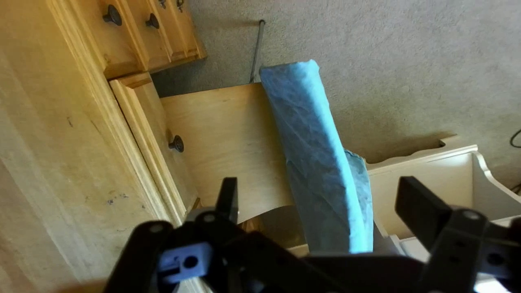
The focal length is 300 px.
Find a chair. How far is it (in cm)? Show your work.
Pixel: (228, 138)
Edge pixels: (211, 90), (249, 218)
Size in pixels = √((249 − 211)² + (218 − 90)²) = 134 px
Actual size ≈ 37.6 cm
Depth = focal length × actual size / size in pixels = 300 × 37.6 / 134 = 84.2 cm
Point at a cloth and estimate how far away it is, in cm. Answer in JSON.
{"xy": [311, 134], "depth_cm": 41.3}
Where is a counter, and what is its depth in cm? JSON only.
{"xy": [61, 101], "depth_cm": 39.7}
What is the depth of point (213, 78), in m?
1.117
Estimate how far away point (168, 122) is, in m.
0.533
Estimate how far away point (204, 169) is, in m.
0.817
